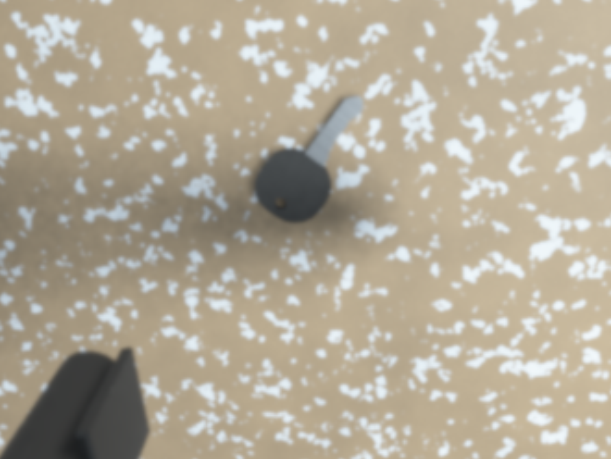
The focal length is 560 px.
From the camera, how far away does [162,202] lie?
7.52 inches

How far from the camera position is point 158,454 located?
0.785 ft

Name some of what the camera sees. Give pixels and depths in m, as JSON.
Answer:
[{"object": "key", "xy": [304, 171], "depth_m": 0.180}]

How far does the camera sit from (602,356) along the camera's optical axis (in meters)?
0.205

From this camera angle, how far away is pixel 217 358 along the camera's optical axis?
0.710 ft

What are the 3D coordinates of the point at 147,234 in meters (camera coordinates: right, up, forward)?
(-0.055, -0.002, 0.196)

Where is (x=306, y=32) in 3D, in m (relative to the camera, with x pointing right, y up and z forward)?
(0.000, 0.059, 0.165)

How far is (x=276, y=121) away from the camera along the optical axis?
0.580 feet

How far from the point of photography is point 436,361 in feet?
0.692

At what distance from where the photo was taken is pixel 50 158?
0.187 metres

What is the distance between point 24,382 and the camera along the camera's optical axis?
0.227 m
